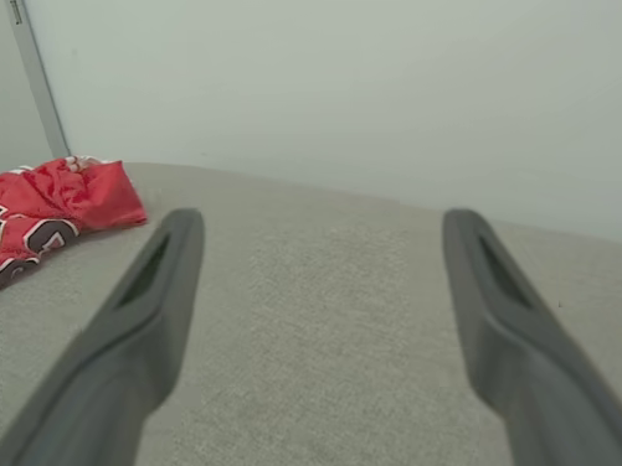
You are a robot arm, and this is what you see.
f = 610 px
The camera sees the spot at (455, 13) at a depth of 56 centimetres.
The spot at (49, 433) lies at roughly 7 centimetres from the camera.
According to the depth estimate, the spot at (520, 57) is 55 centimetres from the camera.
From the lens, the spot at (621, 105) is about 52 centimetres away.
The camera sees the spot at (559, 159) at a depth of 57 centimetres.
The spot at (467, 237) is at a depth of 10 centimetres.
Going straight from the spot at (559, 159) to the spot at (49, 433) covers 57 centimetres.
